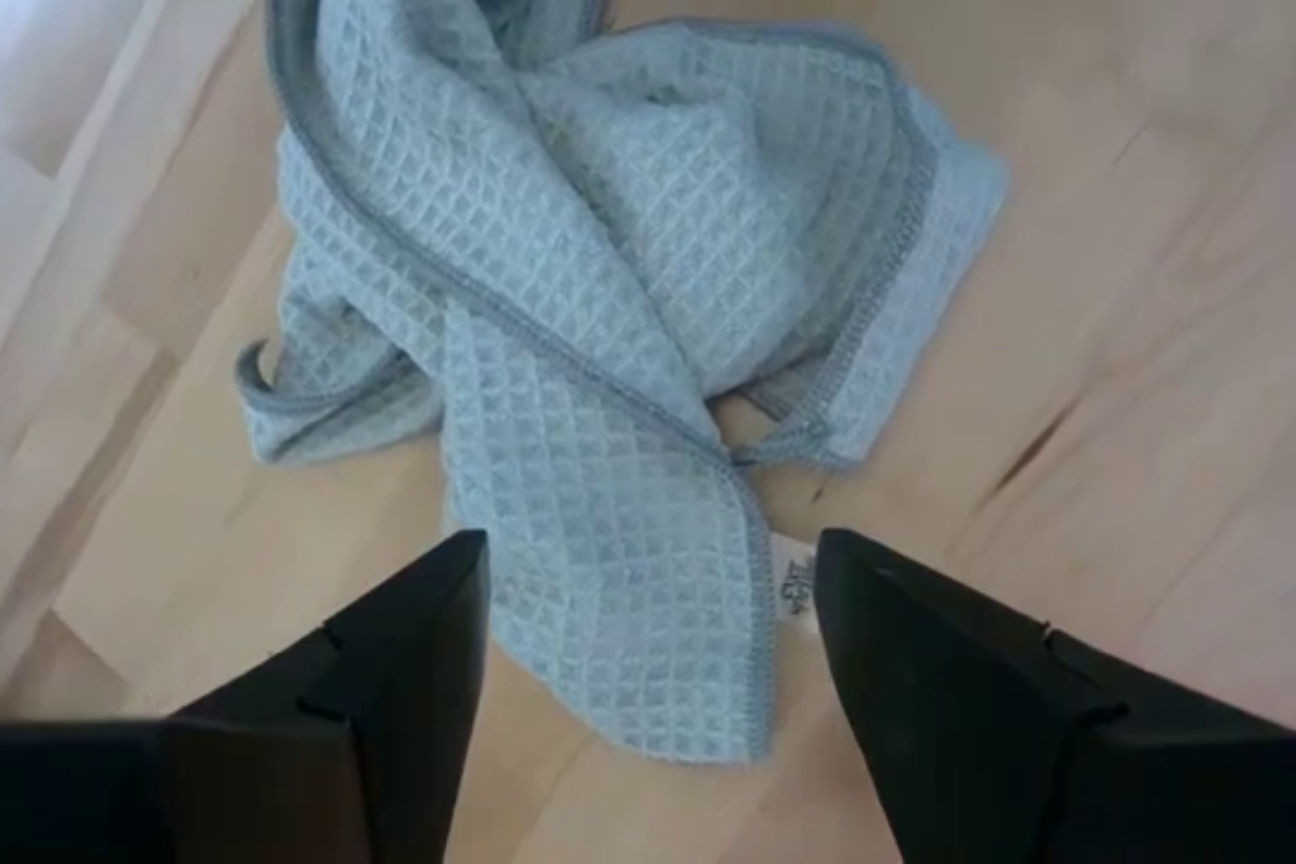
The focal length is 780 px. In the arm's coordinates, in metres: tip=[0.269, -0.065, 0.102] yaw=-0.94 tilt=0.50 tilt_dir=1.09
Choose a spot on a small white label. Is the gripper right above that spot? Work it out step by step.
Small white label: at (790, 550)
Spot straight below the gripper: (706, 547)
Gap right in the image ≈ 0.022 m
Gap up in the image ≈ -0.001 m
Image right, in the arm's axes = (cos(yaw), sin(yaw)) = (cos(-0.94), sin(-0.94)) = (0.590, -0.808)
Image up, in the arm's axes = (-sin(yaw), cos(yaw)) = (0.808, 0.590)
Move = gap right * image right + gap up * image up = 0.022 * (0.590, -0.808) + (-0.001) * (0.808, 0.590) = (0.012, -0.018) m
Target = tip + move = (0.269, -0.065) + (0.012, -0.018) = (0.281, -0.083) m
Length of the move = sqrt(0.012^2 + (-0.018)^2) = 0.022 m
Lined up (within 0.02 m)? 0.022 >= 0.02, so no
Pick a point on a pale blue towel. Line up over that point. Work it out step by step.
Pale blue towel: at (642, 219)
Spot straight below the gripper: (706, 547)
Gap right in the image ≈ -0.016 m
Gap up in the image ≈ 0.090 m
Image right, in the arm's axes = (cos(yaw), sin(yaw)) = (cos(-0.94), sin(-0.94)) = (0.590, -0.808)
Image up, in the arm's axes = (-sin(yaw), cos(yaw)) = (0.808, 0.590)
Move = gap right * image right + gap up * image up = -0.016 * (0.590, -0.808) + 0.090 * (0.808, 0.590) = (0.063, 0.066) m
Target = tip + move = (0.269, -0.065) + (0.063, 0.066) = (0.332, 0.001) m
Length of the move = sqrt(0.063^2 + 0.066^2) = 0.091 m
Lined up before the move (within 0.02 m)? 0.091 >= 0.02, so no
